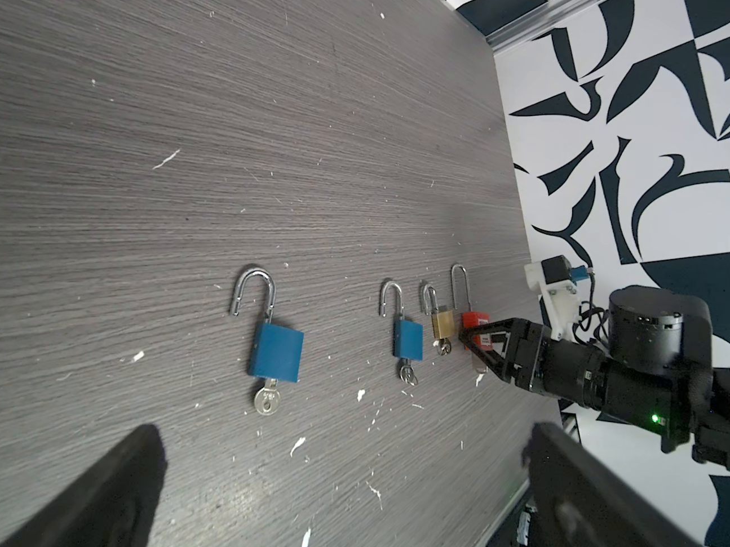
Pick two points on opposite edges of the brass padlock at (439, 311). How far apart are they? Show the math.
Physical size ≈ 8.1 cm
Edge pixels: (430, 283), (451, 349)
Apparent size = √((451 - 430)² + (349 - 283)²) = 69 px
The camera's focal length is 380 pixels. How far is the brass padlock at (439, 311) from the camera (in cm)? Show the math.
Depth = focal length × physical size / apparent size = 380 × 8.1 / 69 = 44.6 cm
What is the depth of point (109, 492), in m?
0.080
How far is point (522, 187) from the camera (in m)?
0.807
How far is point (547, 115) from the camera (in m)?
0.770
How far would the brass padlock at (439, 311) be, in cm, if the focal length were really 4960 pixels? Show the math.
Depth = focal length × physical size / apparent size = 4960 × 8.1 / 69 = 582.3 cm
